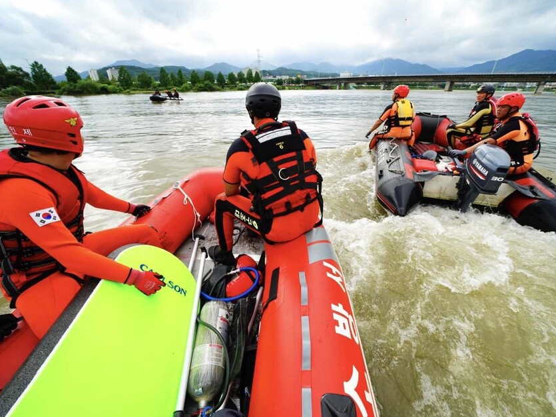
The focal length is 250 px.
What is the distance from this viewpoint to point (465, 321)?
7.47 feet

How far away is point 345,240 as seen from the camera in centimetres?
347

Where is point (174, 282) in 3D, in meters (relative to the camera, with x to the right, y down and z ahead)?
(-0.76, 0.55, 1.89)

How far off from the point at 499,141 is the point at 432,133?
3.65 meters

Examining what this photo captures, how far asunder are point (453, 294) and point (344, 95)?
40.7 m

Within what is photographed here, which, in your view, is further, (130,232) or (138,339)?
(130,232)

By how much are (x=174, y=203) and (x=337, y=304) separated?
2.30 metres

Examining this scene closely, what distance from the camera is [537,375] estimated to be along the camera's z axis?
186 centimetres

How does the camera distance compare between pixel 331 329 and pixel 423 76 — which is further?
pixel 423 76

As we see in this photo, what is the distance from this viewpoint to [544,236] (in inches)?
124

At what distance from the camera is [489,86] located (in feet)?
17.0

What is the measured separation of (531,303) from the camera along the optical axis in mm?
2367

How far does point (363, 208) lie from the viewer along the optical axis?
448cm

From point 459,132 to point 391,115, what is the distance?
6.10 feet

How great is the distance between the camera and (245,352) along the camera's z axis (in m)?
1.81

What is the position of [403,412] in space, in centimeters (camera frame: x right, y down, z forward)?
(89, 144, 175)

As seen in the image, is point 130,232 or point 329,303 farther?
point 130,232

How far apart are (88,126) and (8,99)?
31908mm

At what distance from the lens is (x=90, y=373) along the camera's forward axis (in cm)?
122

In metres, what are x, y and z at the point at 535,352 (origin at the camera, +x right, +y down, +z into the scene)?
(2.12, 1.19, 2.00)

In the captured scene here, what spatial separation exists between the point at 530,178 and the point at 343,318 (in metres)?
4.18

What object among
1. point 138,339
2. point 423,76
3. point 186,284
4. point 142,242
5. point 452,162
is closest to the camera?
point 138,339

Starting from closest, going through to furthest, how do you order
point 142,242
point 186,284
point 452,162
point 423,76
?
point 186,284
point 142,242
point 452,162
point 423,76
